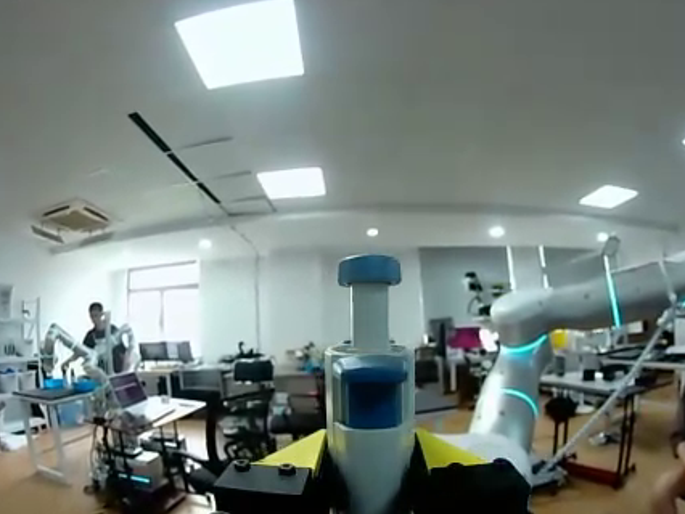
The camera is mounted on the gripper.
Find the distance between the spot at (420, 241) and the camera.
5.23 m

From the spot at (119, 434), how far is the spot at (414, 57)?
2.67 m

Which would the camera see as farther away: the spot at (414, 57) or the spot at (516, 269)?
The spot at (516, 269)

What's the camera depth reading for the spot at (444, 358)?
4.90 m

